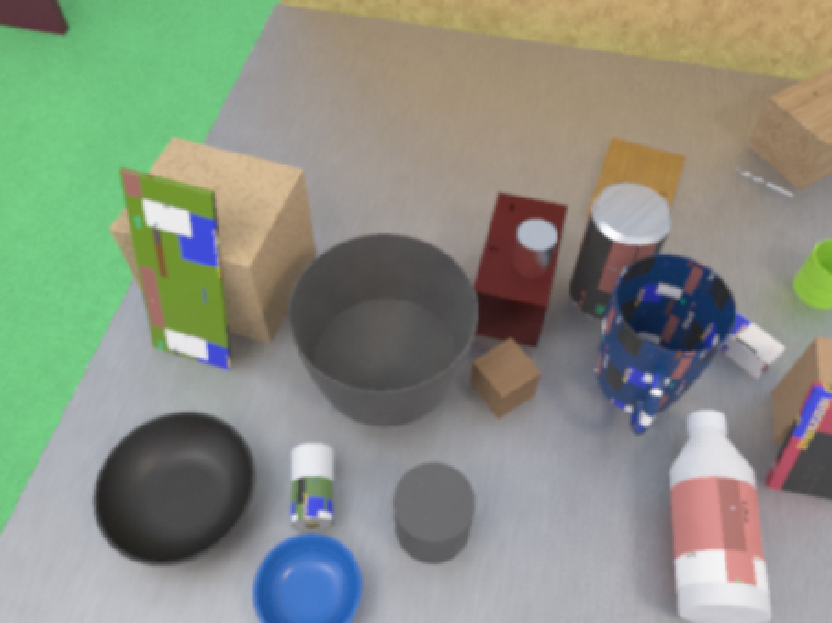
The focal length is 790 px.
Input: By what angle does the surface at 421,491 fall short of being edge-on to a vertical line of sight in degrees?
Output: 90 degrees
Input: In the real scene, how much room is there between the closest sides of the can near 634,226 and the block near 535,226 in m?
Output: 0.018 m
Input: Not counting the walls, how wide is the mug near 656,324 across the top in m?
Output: 0.089 m
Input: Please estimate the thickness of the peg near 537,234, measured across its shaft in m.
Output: 0.032 m
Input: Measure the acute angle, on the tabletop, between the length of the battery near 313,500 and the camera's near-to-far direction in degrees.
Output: 4 degrees
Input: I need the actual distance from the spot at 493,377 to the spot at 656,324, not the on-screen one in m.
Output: 0.161 m
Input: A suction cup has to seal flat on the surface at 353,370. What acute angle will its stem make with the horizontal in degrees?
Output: 90 degrees
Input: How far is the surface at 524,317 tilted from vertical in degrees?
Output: 0 degrees
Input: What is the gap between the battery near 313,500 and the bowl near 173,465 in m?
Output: 0.029 m
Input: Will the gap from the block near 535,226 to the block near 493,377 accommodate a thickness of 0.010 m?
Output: Yes
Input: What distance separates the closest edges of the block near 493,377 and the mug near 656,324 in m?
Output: 0.052 m
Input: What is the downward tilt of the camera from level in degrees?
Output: 57 degrees
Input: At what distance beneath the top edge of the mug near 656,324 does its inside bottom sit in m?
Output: 0.114 m
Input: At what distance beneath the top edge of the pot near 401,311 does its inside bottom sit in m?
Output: 0.081 m
